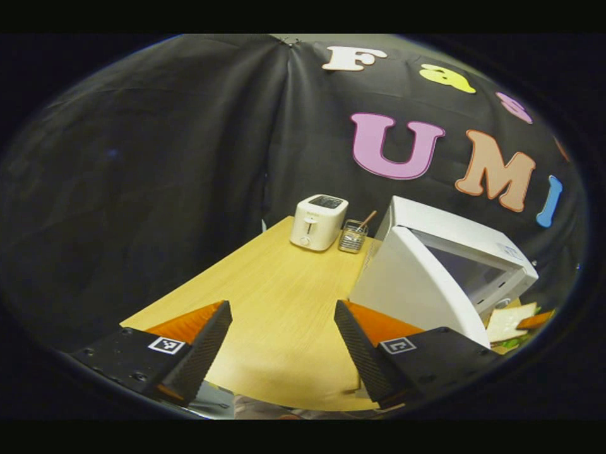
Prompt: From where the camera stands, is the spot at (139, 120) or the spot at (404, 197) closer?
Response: the spot at (139, 120)

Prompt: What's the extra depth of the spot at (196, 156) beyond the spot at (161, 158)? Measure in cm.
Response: ~9.0 cm

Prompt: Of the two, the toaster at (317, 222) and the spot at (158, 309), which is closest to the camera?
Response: the spot at (158, 309)

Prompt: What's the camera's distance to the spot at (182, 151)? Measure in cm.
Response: ~44.1 cm

